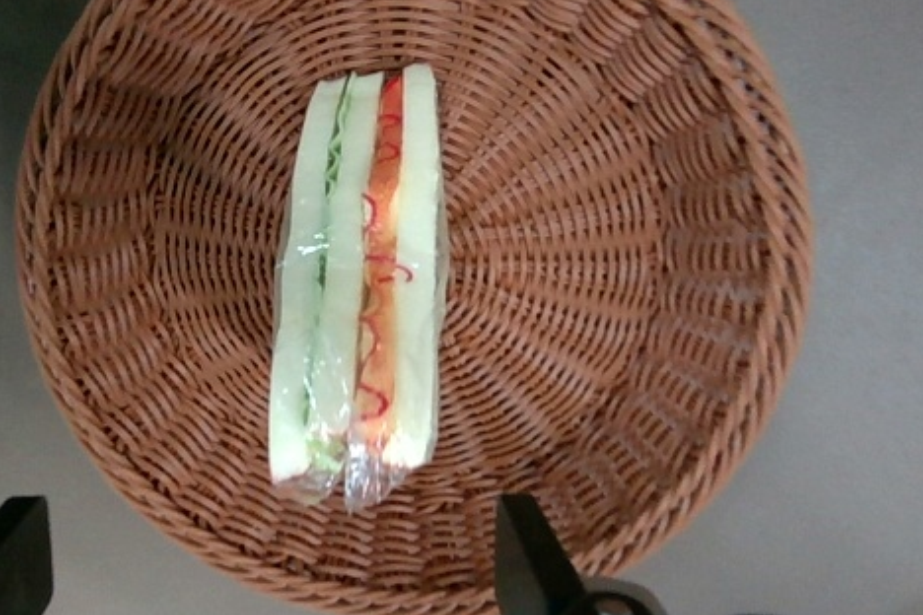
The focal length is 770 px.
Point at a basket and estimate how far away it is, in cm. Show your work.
Pixel: (624, 158)
Edge pixels: (39, 359), (781, 108)
Size in the image = √((781 - 39)² + (359 - 108)²) = 783 px
Real size ≈ 28.9 cm
Distance from the camera = focal length × real size / size in the image = 770 × 28.9 / 783 = 28.4 cm
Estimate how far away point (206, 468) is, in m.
0.336
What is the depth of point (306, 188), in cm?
26.5
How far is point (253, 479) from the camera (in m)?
0.343
